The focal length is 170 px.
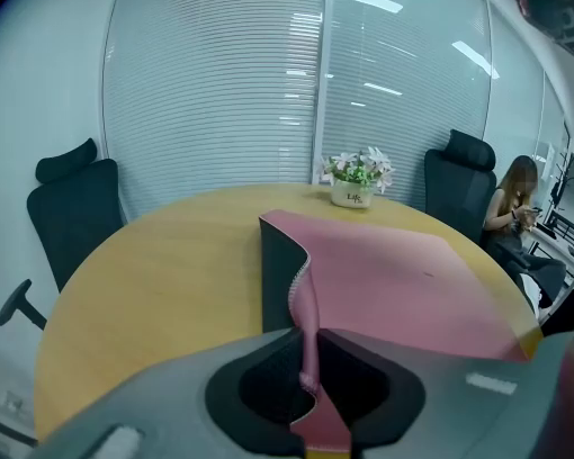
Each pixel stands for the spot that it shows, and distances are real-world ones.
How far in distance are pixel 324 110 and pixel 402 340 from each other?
81.9 centimetres

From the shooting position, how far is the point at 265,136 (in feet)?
2.335

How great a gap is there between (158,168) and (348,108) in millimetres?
929

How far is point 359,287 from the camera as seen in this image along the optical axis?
213mm

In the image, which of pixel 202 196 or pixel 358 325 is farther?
pixel 202 196

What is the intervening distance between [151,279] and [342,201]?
511 mm

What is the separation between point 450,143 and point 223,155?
1.125 m

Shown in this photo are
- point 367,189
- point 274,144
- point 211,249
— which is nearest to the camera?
point 211,249

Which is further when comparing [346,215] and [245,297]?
[346,215]

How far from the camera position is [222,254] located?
0.296 m

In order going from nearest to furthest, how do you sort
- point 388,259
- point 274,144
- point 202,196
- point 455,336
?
point 455,336 < point 388,259 < point 202,196 < point 274,144

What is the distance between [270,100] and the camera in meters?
0.641

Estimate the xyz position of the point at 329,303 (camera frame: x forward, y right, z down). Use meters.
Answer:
(0.193, 0.051, 0.091)

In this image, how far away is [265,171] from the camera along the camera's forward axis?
784mm

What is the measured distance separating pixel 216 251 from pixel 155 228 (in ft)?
0.759

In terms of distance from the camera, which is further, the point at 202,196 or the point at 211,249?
the point at 202,196

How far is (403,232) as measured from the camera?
0.369 metres

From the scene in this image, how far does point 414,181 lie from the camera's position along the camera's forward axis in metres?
0.800

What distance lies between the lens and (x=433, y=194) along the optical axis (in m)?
0.720

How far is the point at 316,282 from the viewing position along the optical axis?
0.226m

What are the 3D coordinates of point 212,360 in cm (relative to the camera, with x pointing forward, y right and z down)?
(5.7, -3.3, 5.4)

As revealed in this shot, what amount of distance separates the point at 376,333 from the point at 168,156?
0.992 meters

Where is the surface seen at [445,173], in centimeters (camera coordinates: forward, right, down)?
(68.0, 83.5, -32.8)
